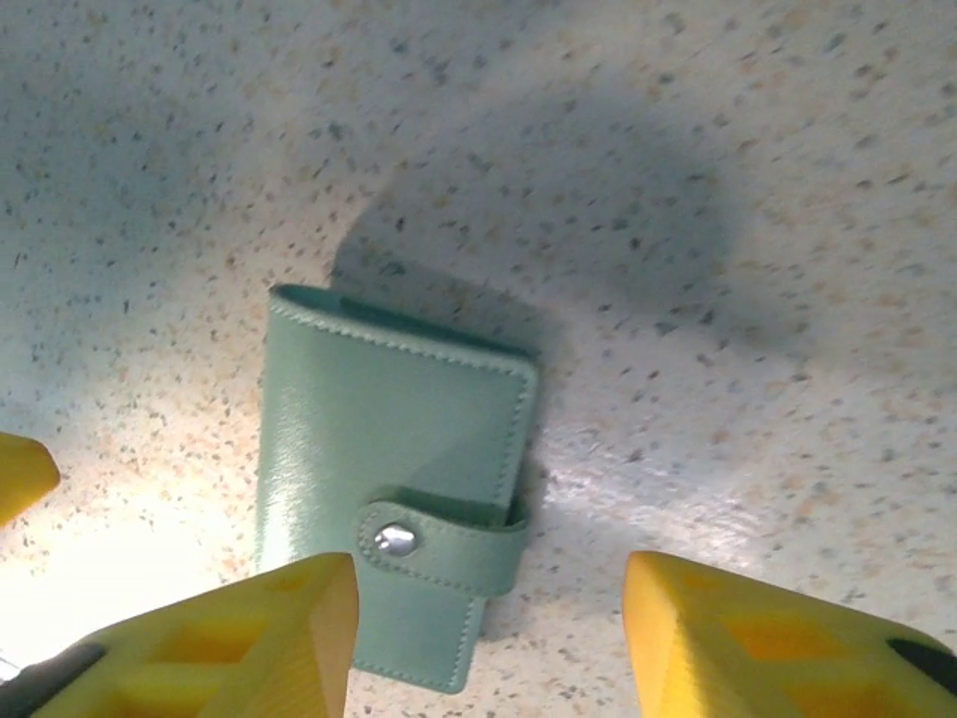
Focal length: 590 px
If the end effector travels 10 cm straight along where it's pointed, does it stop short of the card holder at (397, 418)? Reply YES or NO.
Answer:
NO
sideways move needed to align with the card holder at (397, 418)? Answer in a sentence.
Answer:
Measured sideways from the fingers, the position of the card holder at (397, 418) is 22 mm left.
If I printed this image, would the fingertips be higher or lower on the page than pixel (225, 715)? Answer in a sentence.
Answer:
In the image, the fingertips appear higher than pixel (225, 715).
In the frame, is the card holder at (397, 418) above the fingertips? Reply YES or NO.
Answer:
YES.
